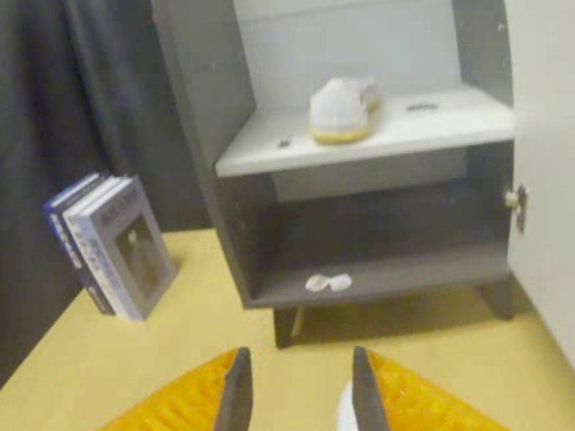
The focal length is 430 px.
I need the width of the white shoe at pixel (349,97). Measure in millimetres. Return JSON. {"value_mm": 68}
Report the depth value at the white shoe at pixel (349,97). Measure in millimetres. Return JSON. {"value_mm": 436}
